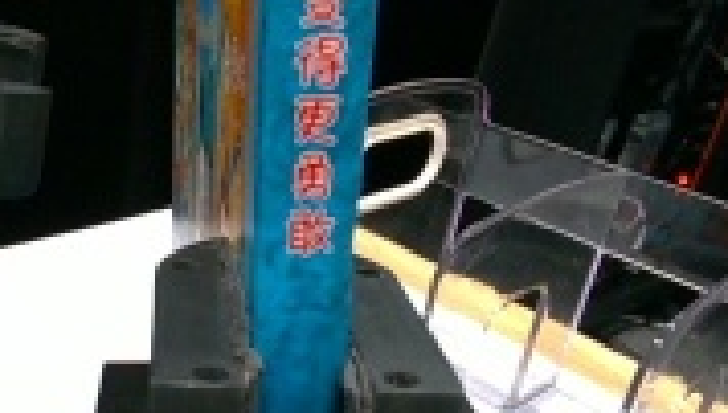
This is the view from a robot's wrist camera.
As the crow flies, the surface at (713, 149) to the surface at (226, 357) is 2.02 metres.
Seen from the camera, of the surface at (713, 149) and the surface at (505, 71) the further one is the surface at (713, 149).
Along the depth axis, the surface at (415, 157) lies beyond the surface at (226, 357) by 0.39 metres.
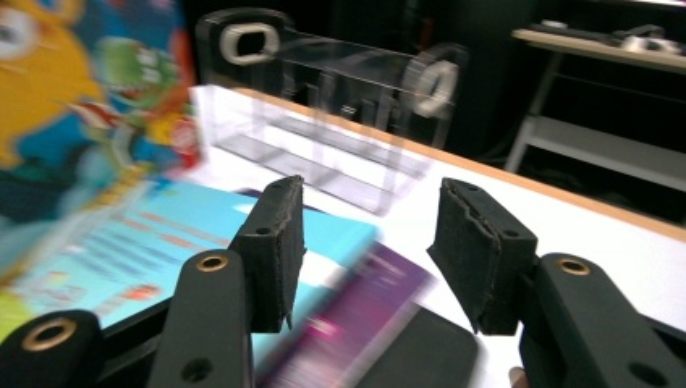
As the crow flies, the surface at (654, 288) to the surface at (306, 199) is 0.31 metres.
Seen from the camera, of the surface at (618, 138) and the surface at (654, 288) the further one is the surface at (618, 138).
